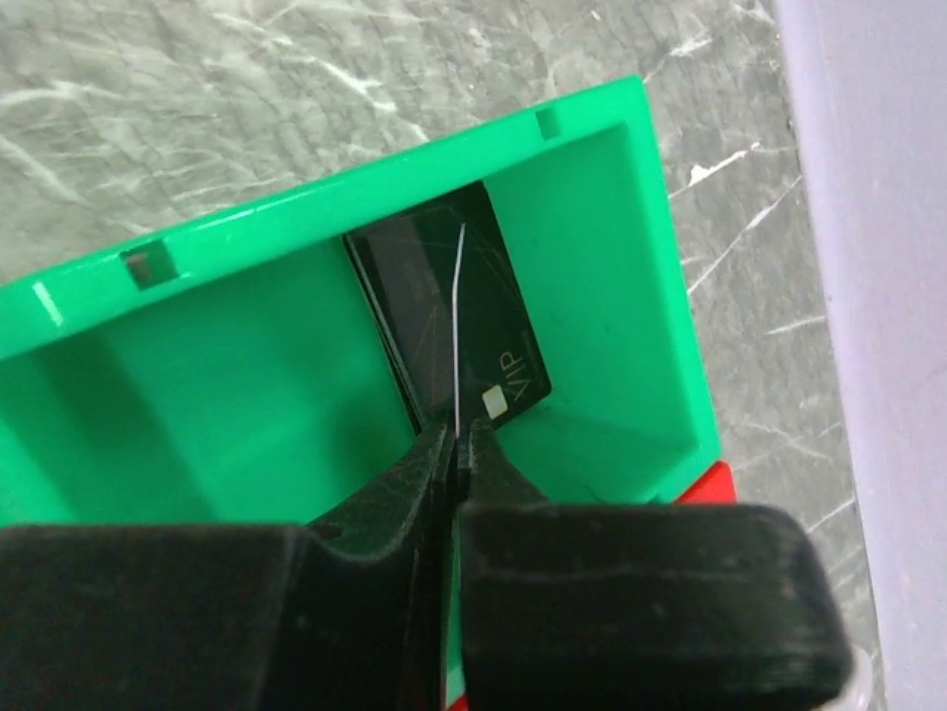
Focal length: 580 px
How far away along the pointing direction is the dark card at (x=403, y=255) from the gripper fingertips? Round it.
6cm
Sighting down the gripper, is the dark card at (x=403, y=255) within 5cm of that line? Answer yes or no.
yes
